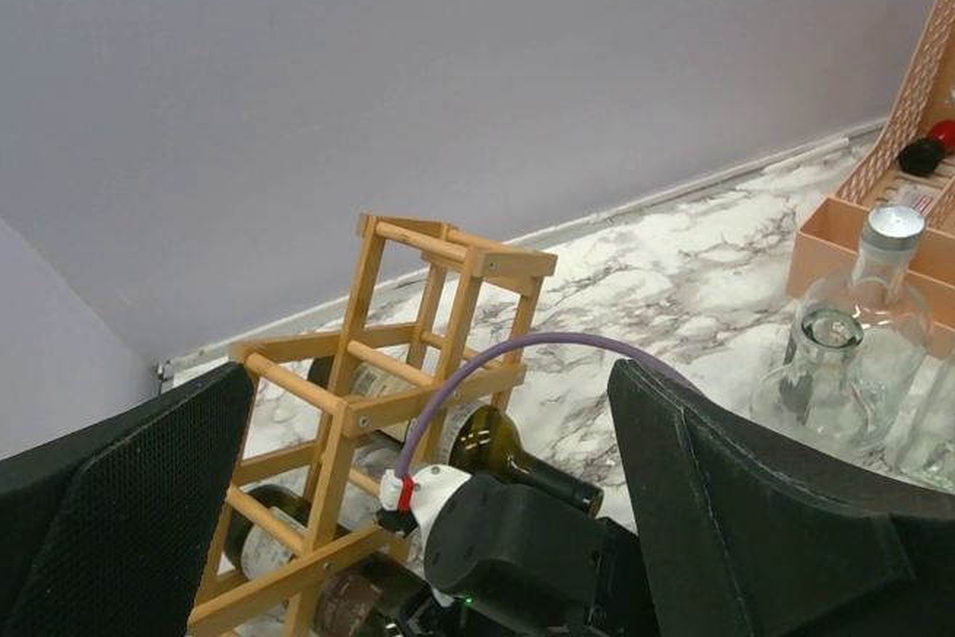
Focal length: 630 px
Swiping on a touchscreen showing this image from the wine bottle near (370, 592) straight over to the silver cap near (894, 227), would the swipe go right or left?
right
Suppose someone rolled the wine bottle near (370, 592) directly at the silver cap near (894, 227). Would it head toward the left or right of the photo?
right
